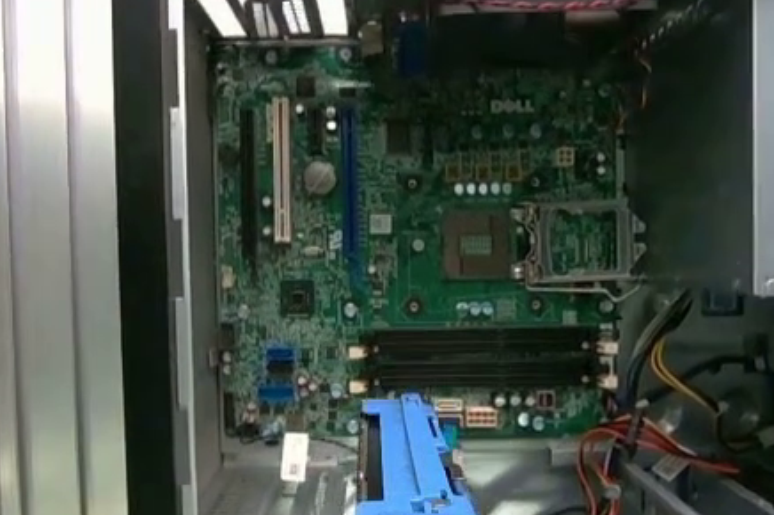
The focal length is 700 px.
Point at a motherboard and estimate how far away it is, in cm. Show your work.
Pixel: (428, 231)
Endpoints: (217, 238), (636, 242)
Span in the image = sqrt((636 - 217)^2 + (242 - 238)^2) = 419 px
Real span: about 24.9 cm
Distance = focal length * real span / span in the image = 700 * 24.9 / 419 = 41.6 cm
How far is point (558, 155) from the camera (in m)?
0.417
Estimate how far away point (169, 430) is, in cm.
27.9
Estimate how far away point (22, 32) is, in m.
0.448
